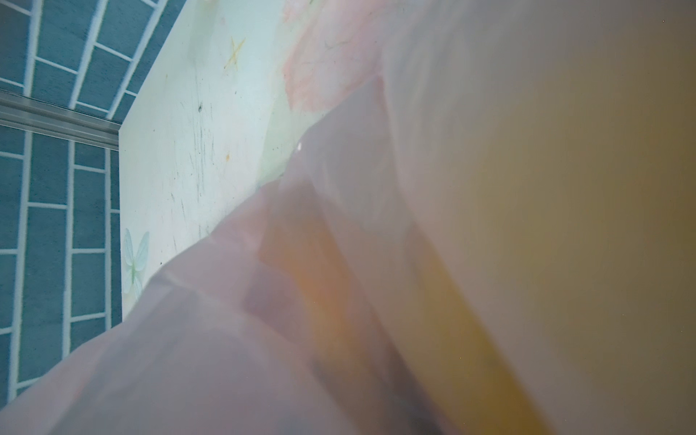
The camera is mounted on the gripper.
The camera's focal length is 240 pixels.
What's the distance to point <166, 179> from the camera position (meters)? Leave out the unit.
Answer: 0.264
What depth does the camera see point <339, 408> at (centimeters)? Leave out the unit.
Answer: 9.2
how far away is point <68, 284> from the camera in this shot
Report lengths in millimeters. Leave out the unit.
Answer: 346
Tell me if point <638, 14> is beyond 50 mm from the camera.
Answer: Yes.
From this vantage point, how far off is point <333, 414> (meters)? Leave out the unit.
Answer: 0.066
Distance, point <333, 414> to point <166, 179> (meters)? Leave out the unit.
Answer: 0.295
